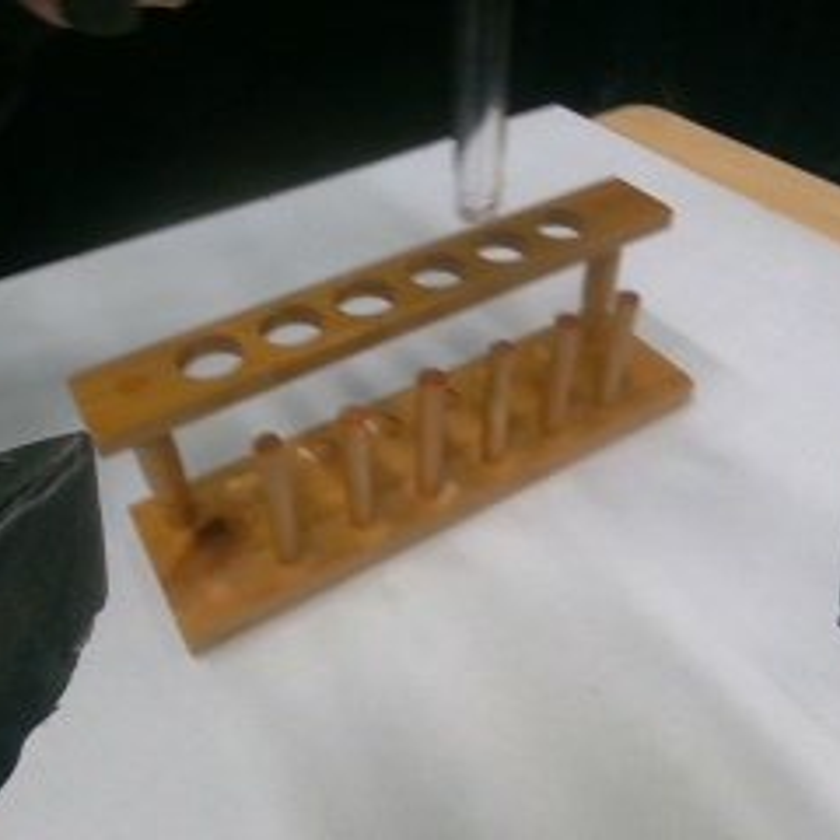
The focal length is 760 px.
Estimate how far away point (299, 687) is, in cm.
25.8
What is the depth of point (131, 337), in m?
0.402
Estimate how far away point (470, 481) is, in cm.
30.2
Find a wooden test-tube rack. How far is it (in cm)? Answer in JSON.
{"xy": [257, 533], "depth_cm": 28.7}
